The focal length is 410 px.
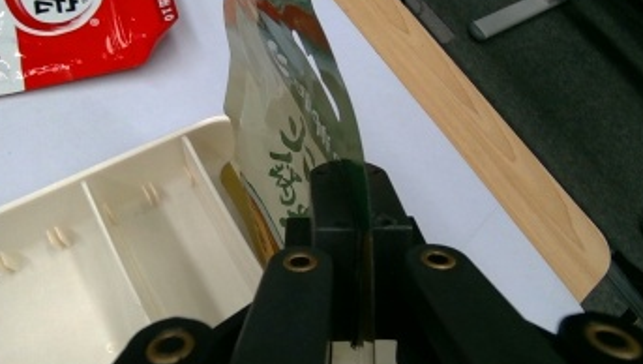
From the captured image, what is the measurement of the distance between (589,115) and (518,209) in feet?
4.074

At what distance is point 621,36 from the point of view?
4.914ft

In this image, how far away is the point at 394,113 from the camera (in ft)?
1.000

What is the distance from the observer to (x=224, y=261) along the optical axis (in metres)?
0.234

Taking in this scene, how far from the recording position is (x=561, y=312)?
11.13 inches

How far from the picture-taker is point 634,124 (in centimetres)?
135.2

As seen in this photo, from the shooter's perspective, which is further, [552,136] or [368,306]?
[552,136]

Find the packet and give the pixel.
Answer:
(289, 119)

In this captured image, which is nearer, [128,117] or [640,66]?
[128,117]

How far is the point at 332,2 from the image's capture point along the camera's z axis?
0.326 meters

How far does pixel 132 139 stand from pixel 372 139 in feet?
0.524

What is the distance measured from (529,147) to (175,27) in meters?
1.181

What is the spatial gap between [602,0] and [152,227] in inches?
74.80

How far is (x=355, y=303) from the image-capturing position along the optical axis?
80 mm

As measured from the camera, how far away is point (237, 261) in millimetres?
235

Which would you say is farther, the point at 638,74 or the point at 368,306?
the point at 638,74

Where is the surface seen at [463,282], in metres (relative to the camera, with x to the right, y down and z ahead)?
(0.023, 0.016, 0.066)

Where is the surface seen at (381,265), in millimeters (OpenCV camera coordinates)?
(11, 16, 77)
